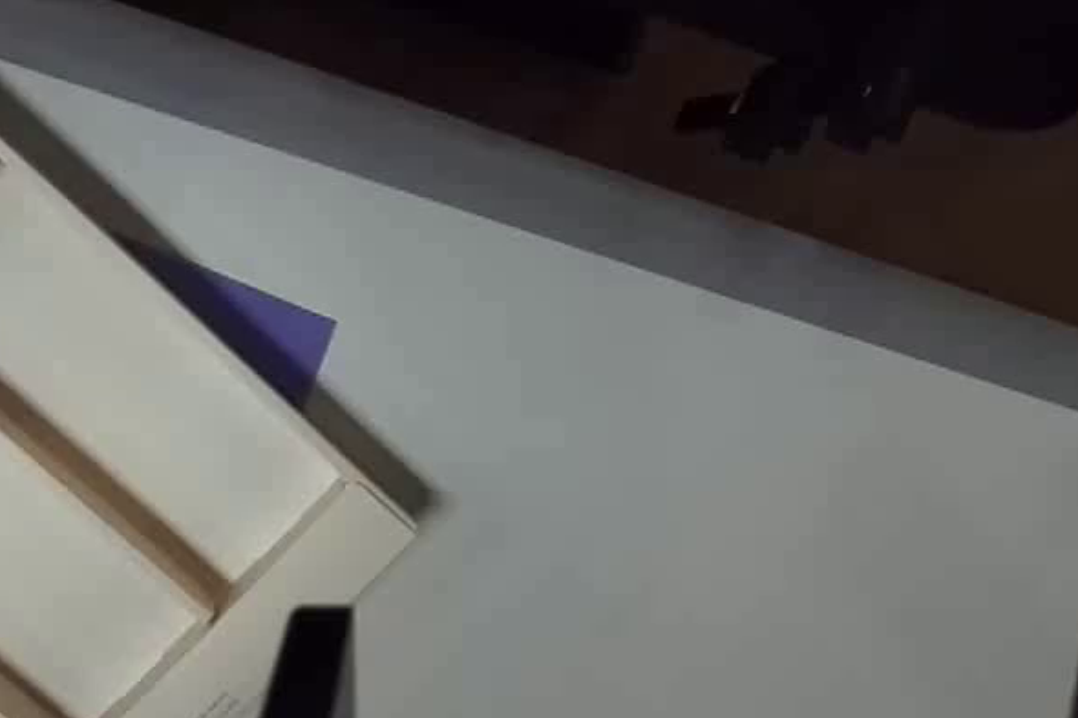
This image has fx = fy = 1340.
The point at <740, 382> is 0.0 inches above the work surface.
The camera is 22.3 inches above the work surface.
